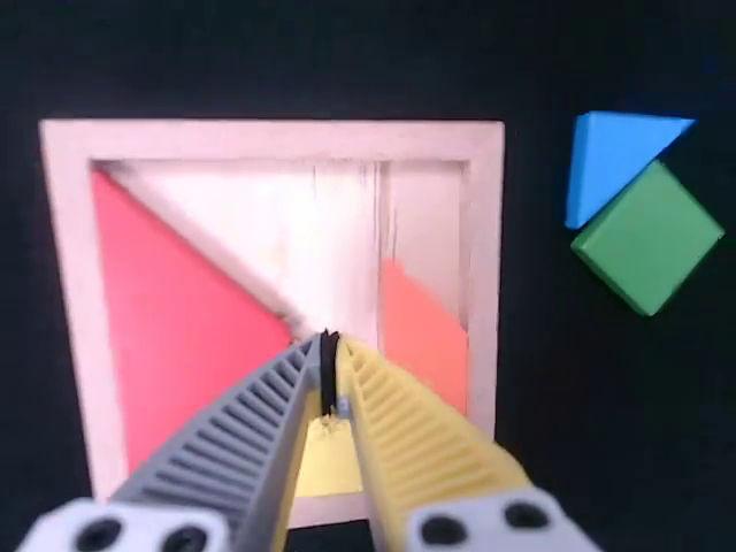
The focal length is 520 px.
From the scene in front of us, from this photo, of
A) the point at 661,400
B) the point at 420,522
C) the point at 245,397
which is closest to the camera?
the point at 420,522

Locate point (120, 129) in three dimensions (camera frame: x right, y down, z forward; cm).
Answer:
(-6.2, -3.7, 13.7)

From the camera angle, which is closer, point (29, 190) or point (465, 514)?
point (465, 514)

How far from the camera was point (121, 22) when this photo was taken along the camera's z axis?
0.136 metres

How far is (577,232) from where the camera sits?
0.540 ft

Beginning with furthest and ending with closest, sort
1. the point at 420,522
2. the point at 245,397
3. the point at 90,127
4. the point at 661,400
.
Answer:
the point at 661,400 → the point at 90,127 → the point at 245,397 → the point at 420,522

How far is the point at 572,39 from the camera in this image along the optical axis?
15.4 cm

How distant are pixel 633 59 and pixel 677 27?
17 millimetres

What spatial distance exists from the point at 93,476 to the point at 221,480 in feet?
0.302

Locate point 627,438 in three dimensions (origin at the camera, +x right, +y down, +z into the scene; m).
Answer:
(0.093, 0.058, 0.180)

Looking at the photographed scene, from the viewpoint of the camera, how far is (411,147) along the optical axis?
150 millimetres

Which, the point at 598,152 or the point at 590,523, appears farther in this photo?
the point at 590,523

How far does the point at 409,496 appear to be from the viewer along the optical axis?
80 millimetres

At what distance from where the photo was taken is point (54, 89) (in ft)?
0.448

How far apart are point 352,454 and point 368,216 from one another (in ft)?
0.241

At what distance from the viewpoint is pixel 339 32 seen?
0.144m

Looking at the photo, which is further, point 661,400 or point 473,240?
point 661,400

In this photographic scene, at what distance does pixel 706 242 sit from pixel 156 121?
0.167 meters

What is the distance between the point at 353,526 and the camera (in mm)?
168

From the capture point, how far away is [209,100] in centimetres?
14.2

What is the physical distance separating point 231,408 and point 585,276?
0.121m

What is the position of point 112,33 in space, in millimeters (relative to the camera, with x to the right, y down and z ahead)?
(-63, -61, 136)

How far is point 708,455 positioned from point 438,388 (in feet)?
0.348
